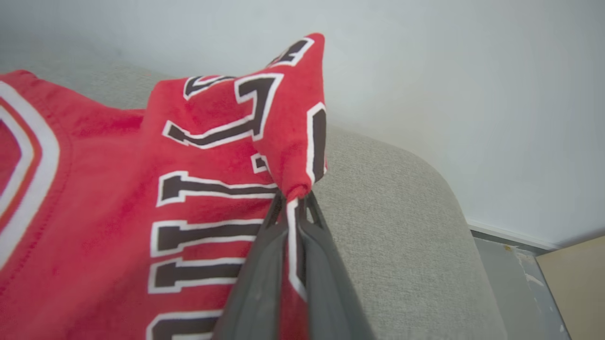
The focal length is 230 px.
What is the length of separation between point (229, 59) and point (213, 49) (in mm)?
24

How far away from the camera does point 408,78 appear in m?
0.329

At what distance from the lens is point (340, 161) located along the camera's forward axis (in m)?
0.237

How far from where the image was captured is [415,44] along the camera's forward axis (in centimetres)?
29.5

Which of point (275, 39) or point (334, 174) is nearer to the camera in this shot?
point (334, 174)

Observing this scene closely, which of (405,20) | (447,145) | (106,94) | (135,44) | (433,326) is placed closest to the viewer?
(433,326)

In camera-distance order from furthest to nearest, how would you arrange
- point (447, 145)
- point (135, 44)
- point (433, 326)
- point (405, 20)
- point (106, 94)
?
point (447, 145) → point (135, 44) → point (405, 20) → point (106, 94) → point (433, 326)

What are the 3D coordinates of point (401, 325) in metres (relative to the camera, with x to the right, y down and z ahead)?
(0.067, 0.095, 0.154)

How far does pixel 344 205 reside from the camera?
20.0cm

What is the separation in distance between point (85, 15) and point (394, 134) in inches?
19.43

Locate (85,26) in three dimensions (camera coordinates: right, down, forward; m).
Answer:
(-0.309, -0.228, 0.308)

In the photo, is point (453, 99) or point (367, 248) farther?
point (453, 99)

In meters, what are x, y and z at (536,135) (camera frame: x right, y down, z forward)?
(0.393, -0.087, 0.373)

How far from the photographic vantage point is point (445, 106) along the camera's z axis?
1.167 feet

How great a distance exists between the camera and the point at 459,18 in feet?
0.879

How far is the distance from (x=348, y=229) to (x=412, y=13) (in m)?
0.274

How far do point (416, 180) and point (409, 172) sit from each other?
13 millimetres

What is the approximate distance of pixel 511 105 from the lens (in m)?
0.340

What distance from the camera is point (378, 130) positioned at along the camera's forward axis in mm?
401

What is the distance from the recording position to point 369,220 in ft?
0.658

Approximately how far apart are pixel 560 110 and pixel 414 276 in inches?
15.37

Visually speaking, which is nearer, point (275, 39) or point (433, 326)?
point (433, 326)

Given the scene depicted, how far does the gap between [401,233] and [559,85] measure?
1.144ft
